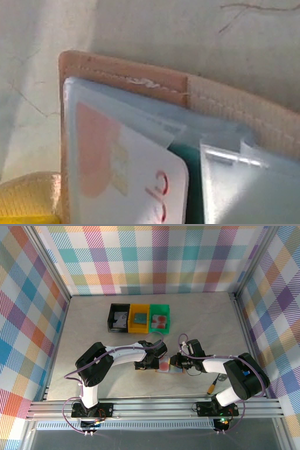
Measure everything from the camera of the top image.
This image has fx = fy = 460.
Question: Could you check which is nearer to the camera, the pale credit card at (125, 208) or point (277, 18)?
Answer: Point (277, 18)

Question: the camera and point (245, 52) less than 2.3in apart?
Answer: No

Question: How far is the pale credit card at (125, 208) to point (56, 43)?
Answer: 2.7in

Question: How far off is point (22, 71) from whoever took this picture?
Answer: 7.1in

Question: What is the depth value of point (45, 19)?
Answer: 6.3in

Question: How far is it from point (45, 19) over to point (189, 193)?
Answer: 3.6in

